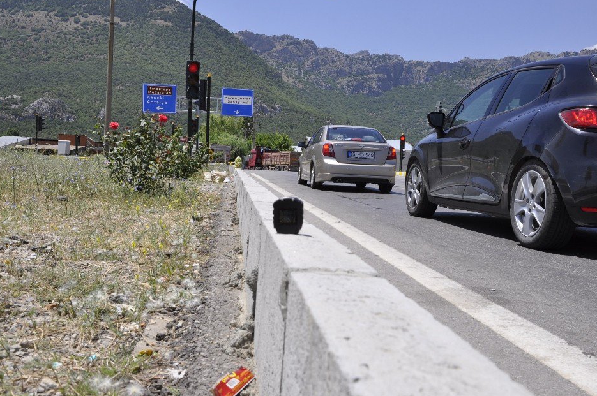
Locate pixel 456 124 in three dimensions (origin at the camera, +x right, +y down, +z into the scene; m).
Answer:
(1.86, -0.87, 6.72)

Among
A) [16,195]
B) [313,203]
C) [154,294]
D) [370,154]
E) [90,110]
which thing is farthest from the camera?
[90,110]

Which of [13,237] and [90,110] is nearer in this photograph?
[13,237]

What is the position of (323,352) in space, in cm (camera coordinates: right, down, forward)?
(5, 30, 113)

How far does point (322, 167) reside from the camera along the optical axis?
13351 mm

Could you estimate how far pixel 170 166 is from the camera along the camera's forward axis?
9.31 metres

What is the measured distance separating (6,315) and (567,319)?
10.0 feet

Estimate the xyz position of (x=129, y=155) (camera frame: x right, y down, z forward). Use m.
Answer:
(-2.65, -0.67, 8.96)

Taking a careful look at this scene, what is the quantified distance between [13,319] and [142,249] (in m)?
1.81

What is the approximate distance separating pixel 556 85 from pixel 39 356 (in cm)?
453

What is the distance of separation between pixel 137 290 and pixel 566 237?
11.5 ft

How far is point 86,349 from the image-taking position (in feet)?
9.41

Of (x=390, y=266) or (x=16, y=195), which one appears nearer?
(x=390, y=266)

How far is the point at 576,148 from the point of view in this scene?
444 centimetres

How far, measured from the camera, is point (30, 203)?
6.81m

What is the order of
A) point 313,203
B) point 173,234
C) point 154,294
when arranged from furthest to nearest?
point 313,203
point 173,234
point 154,294

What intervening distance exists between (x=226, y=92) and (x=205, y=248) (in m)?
38.4

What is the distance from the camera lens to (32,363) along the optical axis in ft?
8.50

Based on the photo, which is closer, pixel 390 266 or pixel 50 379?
pixel 50 379

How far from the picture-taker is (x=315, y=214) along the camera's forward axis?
7645 millimetres

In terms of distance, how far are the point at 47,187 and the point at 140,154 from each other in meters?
1.43

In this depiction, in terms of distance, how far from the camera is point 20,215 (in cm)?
598

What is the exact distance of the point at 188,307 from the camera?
3.59 metres
